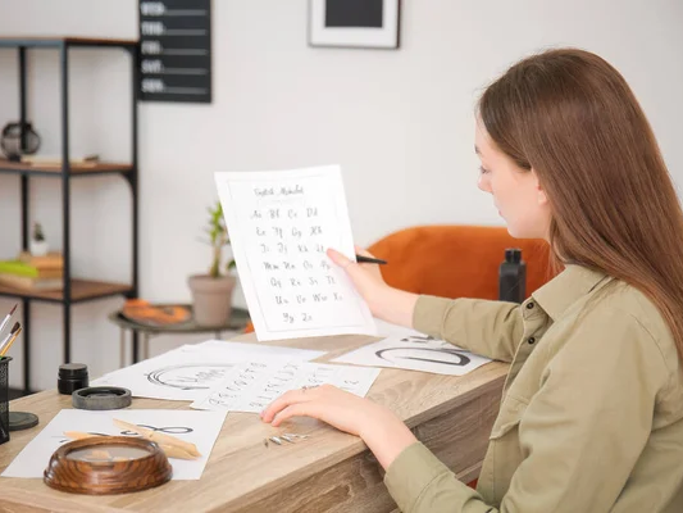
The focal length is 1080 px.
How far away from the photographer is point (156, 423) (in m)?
1.61

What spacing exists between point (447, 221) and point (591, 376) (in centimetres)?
222

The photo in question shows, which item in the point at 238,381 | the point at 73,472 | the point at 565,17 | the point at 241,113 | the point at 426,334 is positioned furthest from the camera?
the point at 241,113

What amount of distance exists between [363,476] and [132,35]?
289 cm

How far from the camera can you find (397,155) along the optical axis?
3.62 meters

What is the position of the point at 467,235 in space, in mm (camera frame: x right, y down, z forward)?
(391, -66, 3372)

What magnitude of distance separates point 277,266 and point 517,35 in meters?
1.62

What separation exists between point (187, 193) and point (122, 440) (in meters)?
2.73

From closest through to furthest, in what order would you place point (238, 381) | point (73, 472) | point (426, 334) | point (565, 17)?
point (73, 472)
point (238, 381)
point (426, 334)
point (565, 17)

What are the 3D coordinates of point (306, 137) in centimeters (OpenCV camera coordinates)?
(-12, -42, 380)

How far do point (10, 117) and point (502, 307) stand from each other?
2.95 m

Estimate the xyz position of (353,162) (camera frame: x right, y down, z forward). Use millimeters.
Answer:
(40, -323, 3713)

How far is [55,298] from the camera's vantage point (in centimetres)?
398

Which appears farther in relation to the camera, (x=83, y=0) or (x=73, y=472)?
(x=83, y=0)

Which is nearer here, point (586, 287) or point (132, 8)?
point (586, 287)

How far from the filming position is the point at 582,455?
4.40 ft

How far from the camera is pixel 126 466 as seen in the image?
1.31m

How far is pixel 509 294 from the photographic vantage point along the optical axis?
2624 millimetres

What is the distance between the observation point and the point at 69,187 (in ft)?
14.0

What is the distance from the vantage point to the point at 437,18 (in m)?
3.48

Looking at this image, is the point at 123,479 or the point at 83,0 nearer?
the point at 123,479

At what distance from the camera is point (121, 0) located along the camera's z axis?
4.13m

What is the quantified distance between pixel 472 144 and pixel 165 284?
138 cm
